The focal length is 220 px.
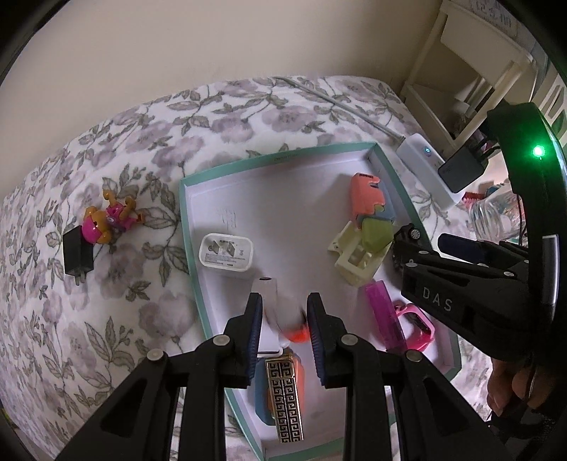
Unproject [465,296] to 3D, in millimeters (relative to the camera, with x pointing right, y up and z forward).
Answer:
(78, -23, 66)

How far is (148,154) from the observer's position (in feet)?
0.79

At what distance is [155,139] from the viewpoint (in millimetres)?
248

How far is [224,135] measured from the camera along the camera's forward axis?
25.4 cm

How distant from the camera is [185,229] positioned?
18.5 centimetres

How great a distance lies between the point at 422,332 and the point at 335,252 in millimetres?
134

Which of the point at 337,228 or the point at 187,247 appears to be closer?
the point at 187,247

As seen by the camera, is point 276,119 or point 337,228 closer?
point 337,228

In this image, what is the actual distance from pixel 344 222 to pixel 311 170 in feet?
0.24

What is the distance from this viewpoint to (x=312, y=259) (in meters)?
0.21

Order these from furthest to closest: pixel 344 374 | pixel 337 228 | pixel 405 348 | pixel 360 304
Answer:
pixel 337 228
pixel 360 304
pixel 405 348
pixel 344 374

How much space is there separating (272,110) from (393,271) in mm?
265

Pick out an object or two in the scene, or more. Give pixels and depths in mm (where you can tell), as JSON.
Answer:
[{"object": "pink doll", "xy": [106, 222], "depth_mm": 187}, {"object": "flowered bed", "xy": [106, 319], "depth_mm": 175}, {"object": "white charger", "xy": [227, 252], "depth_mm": 164}, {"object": "gold patterned lighter", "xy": [285, 399], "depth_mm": 133}, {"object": "black plug", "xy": [76, 255]}]

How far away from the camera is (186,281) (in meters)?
0.20

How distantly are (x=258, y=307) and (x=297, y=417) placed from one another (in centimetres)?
10.2

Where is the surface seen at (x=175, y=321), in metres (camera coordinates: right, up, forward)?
(-0.104, -0.076, 0.185)

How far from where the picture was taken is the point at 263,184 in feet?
0.76

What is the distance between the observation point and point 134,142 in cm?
24.7
